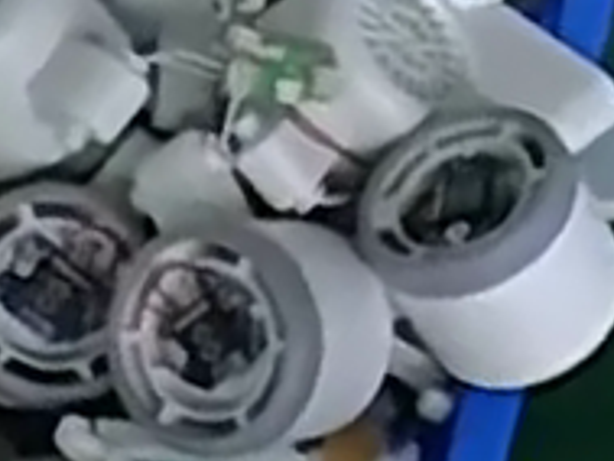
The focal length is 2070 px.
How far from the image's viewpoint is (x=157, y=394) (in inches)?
20.58

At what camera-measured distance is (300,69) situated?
0.544m

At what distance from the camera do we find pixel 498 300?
557 millimetres

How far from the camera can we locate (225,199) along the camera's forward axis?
54.0 cm

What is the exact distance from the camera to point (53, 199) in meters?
0.549

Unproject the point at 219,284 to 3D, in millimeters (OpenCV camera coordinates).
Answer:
(-22, 13, 516)

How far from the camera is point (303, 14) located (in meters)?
0.561

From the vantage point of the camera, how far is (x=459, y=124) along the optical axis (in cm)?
54.6

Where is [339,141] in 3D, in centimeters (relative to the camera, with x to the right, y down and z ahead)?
(0.9, -2.4, 54.7)

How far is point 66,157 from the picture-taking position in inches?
21.92

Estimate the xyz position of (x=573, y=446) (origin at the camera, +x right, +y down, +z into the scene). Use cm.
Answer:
(11.3, 9.2, 88.2)

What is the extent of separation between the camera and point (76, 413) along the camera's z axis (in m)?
0.534
